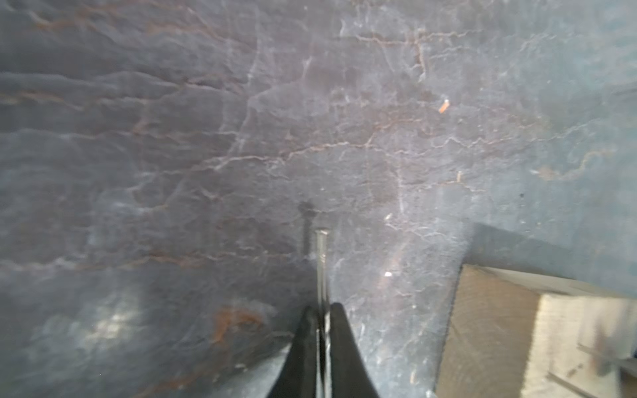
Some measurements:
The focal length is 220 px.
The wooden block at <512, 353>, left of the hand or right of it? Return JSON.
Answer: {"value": "right"}
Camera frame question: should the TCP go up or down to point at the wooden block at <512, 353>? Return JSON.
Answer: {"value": "down"}
